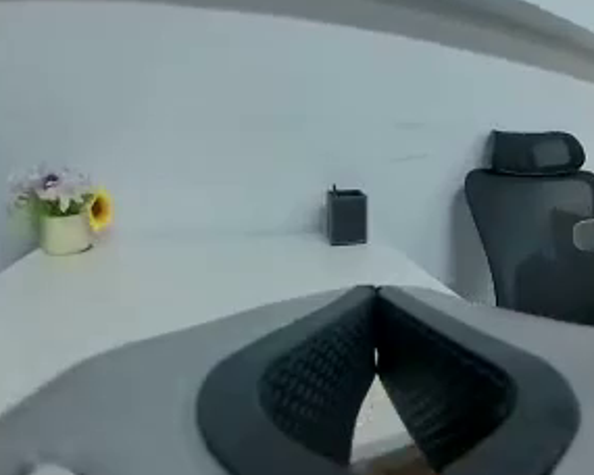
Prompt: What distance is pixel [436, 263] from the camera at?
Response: 0.965 m.

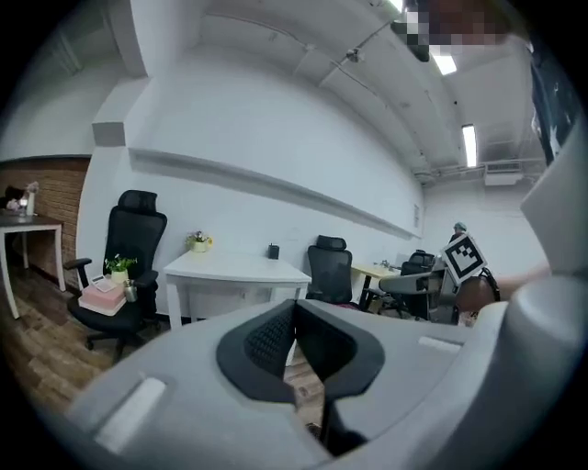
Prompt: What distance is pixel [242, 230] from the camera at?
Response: 1.184 m.

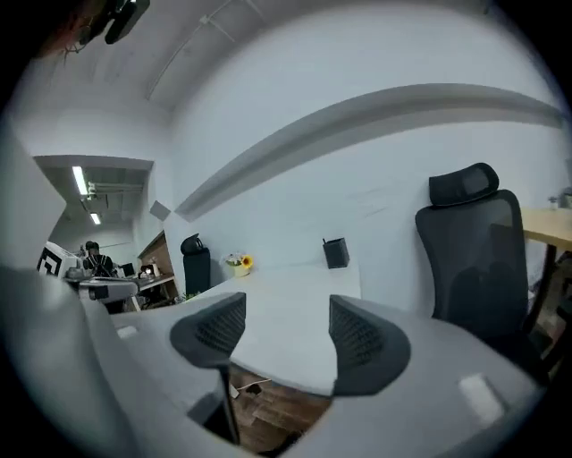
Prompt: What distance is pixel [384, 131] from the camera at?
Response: 0.499 m.

